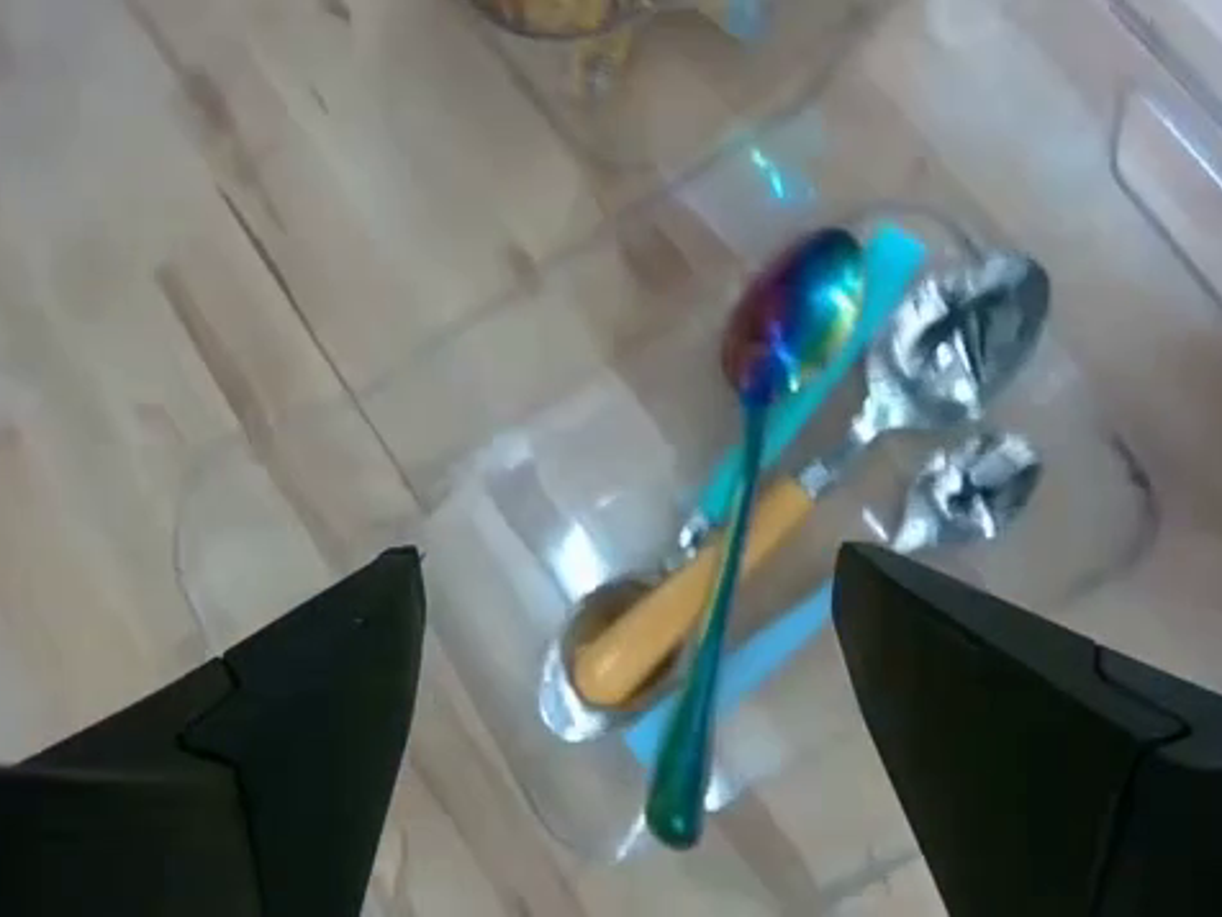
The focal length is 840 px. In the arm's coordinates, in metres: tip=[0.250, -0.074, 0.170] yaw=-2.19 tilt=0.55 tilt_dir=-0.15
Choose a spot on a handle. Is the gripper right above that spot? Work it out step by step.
Handle: at (635, 646)
Going straight down, the gripper lands at: (741, 570)
Offset right in the image: about -0.033 m
Offset up in the image: about -0.024 m
Image right, in the arm's axes = (cos(yaw), sin(yaw)) = (cos(-2.19), sin(-2.19)) = (-0.580, -0.814)
Image up, in the arm's axes = (-sin(yaw), cos(yaw)) = (0.814, -0.580)
Move = offset right * image right + offset up * image up = -0.033 * (-0.580, -0.814) + (-0.024) * (0.814, -0.580) = (0.000, 0.041) m
New position = tip + move = (0.250, -0.074) + (0.000, 0.041) = (0.250, -0.033) m
Length of the move = sqrt(0.000^2 + 0.041^2) = 0.041 m
Lined up (within 0.02 m)? 0.041 >= 0.02, so no
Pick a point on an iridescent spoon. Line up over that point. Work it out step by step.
Iridescent spoon: at (794, 317)
Going straight down, the gripper lands at: (741, 570)
Offset right in the image: about 0.019 m
Offset up in the image: about 0.081 m
Image right, in the arm's axes = (cos(yaw), sin(yaw)) = (cos(-2.19), sin(-2.19)) = (-0.580, -0.814)
Image up, in the arm's axes = (-sin(yaw), cos(yaw)) = (0.814, -0.580)
Move = offset right * image right + offset up * image up = 0.019 * (-0.580, -0.814) + 0.081 * (0.814, -0.580) = (0.055, -0.062) m
New position = tip + move = (0.250, -0.074) + (0.055, -0.062) = (0.305, -0.136) m
Length of the move = sqrt(0.055^2 + (-0.062)^2) = 0.083 m
Lined up to begin with (within 0.02 m)? 0.083 >= 0.02, so no
